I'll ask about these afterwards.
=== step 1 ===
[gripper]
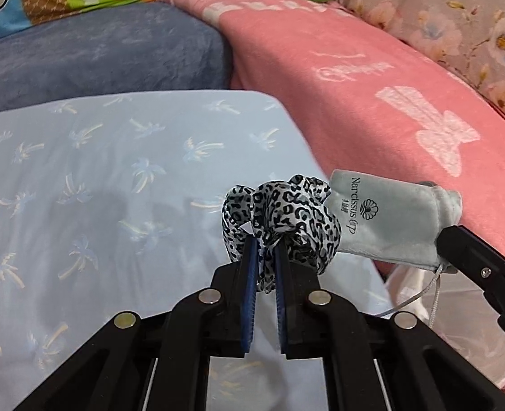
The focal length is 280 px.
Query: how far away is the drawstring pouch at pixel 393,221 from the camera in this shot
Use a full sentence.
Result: The drawstring pouch at pixel 393,221 has a depth from the camera of 6.1in.
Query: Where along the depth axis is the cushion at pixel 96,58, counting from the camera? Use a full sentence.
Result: Looking through the camera, the cushion at pixel 96,58 is about 18.0in away.
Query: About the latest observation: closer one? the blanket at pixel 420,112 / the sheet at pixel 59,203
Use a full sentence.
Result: For the blanket at pixel 420,112 versus the sheet at pixel 59,203, closer to the camera is the sheet.
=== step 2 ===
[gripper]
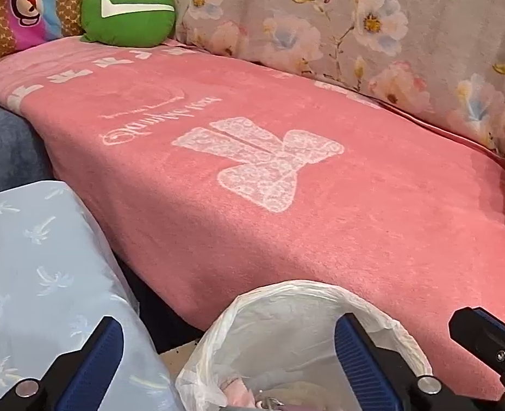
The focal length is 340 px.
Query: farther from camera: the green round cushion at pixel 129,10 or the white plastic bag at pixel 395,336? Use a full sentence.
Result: Between the green round cushion at pixel 129,10 and the white plastic bag at pixel 395,336, the one lying at greater depth is the green round cushion.
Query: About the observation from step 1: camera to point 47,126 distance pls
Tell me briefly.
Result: In camera coordinates, point 47,126 has a depth of 12.2in.
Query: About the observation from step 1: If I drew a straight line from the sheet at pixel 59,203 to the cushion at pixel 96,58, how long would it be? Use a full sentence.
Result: In the real scene, the sheet at pixel 59,203 and the cushion at pixel 96,58 are separated by 15.0in, point to point.
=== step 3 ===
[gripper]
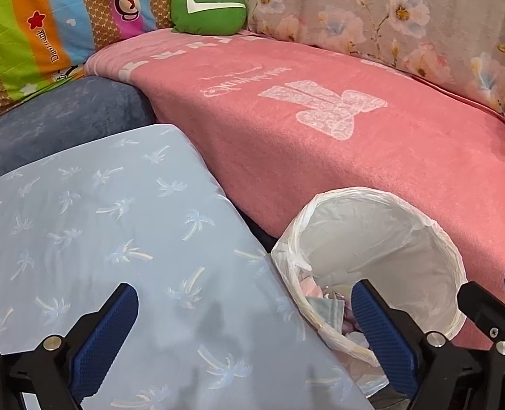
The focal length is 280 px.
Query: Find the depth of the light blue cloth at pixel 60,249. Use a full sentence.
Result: In this image, the depth of the light blue cloth at pixel 60,249 is roughly 11.5in.
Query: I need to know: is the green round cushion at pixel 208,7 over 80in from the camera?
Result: no
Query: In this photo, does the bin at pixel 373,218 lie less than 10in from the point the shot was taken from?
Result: no
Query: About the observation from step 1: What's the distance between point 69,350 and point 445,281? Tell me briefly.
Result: Point 445,281 lies at a distance from point 69,350 of about 20.9in.
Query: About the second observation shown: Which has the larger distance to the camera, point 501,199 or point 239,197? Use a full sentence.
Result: Ranking point 501,199 and point 239,197 by depth, the farther comes out as point 501,199.
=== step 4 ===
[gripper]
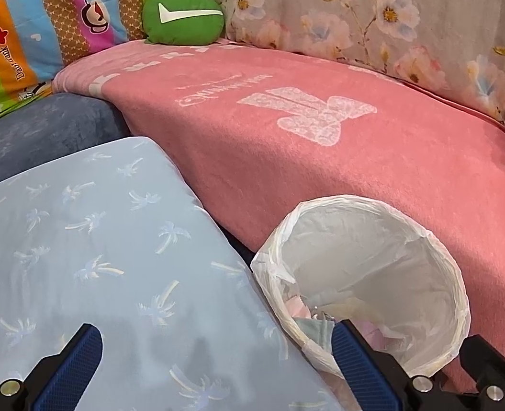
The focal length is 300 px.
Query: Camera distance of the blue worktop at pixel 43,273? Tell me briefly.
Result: The blue worktop at pixel 43,273 sits 10.7in from the camera.
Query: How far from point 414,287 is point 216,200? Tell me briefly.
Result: As the crow flies, point 216,200 to point 414,287 is 15.6in.
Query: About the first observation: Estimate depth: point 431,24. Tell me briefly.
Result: From the lens, point 431,24 is about 26.5in away.
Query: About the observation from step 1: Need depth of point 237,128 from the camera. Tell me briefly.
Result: The estimated depth of point 237,128 from the camera is 15.0in.
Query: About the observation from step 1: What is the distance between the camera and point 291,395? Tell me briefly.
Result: In camera coordinates, point 291,395 has a depth of 7.8in.
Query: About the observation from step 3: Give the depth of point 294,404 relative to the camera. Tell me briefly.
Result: The z-distance from the camera to point 294,404 is 7.6in.
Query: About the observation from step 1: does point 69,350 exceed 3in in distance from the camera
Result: yes
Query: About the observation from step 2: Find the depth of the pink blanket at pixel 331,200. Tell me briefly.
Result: The pink blanket at pixel 331,200 sits 18.4in from the camera.
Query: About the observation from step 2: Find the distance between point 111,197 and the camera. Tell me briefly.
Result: The range from the camera to point 111,197 is 20.4in.
